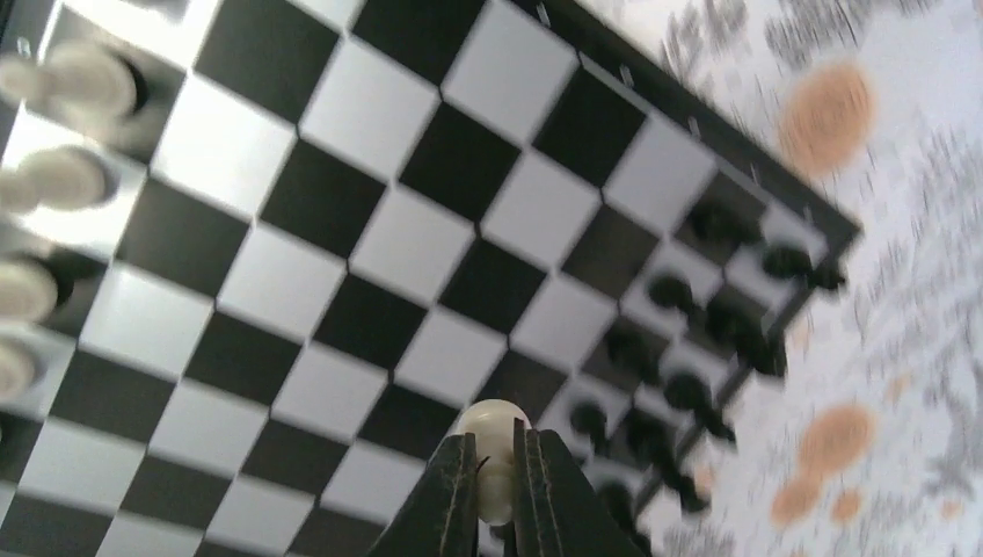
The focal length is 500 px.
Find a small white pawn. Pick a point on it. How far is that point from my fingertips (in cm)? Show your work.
Where the fingertips would meet: at (503, 460), depth ~ 9.5 cm
Small white pawn: at (84, 81), depth ~ 12.5 cm
Forward = object depth - fingertip depth = 12.5 - 9.5 = 3.0 cm
Right of the fingertips ~ -10.6 cm
Down from the fingertips ~ -8.5 cm
Straight-line distance = sqrt(forward**2 + right**2 + down**2) = sqrt(3.0**2 + (-10.6)**2 + (-8.5)**2) = 13.9 cm
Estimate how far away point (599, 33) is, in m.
0.156
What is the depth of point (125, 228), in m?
0.149
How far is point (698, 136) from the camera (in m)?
0.174
